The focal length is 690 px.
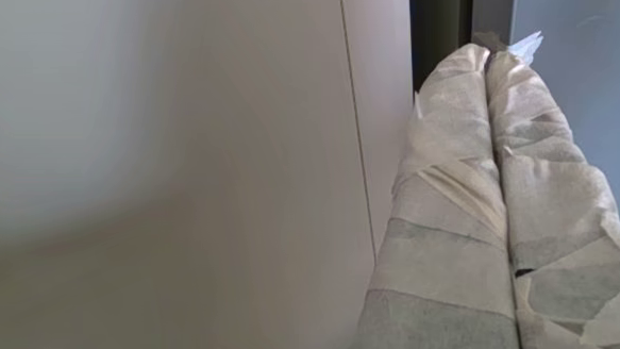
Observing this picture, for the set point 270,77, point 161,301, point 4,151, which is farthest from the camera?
point 161,301

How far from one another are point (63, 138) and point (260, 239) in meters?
0.248

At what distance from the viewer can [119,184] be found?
521 mm

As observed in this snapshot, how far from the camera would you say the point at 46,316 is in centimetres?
57.1

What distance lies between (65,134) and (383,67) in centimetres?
26.9

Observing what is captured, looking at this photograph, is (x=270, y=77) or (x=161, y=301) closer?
(x=270, y=77)

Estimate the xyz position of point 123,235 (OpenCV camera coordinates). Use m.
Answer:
(-0.136, 0.043, 0.561)

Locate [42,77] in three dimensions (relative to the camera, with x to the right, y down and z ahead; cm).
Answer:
(-15.0, -5.7, 42.6)

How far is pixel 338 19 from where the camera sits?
53.8 cm

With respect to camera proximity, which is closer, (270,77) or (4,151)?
(4,151)

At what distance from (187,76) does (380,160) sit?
276mm

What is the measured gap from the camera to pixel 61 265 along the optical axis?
54.4 cm

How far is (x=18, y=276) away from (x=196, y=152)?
142mm

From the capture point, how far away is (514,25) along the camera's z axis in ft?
1.739

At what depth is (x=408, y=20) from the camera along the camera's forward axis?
1.945 ft

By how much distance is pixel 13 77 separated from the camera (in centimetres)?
41.6

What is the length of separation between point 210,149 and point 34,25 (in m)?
0.177

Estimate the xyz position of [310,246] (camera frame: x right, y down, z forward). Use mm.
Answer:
(2, 71, 740)

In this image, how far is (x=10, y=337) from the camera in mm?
564

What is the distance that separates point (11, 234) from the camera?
49.6 centimetres

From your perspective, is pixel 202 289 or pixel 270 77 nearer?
pixel 270 77

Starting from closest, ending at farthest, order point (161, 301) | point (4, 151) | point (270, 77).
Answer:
point (4, 151)
point (270, 77)
point (161, 301)

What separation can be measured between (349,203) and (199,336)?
0.192 m
